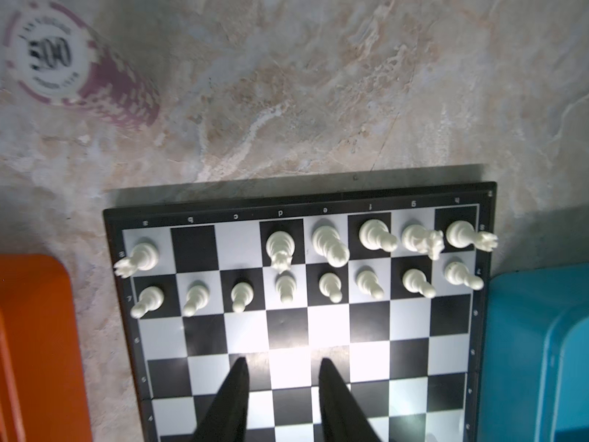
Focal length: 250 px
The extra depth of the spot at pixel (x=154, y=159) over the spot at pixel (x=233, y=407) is 11.0 centimetres.
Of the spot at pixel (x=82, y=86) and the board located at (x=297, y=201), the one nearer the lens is the spot at pixel (x=82, y=86).
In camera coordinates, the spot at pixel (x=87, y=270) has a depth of 18.6 centimetres.
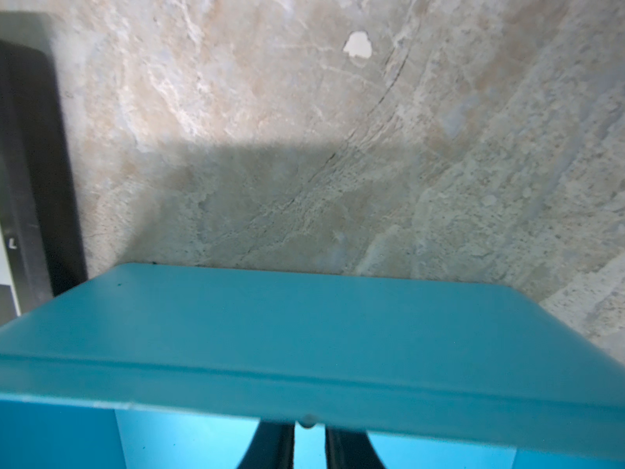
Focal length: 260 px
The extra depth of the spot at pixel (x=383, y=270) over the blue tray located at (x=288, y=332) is 3.4 centimetres.
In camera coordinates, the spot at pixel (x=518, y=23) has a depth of 7.9 centimetres.
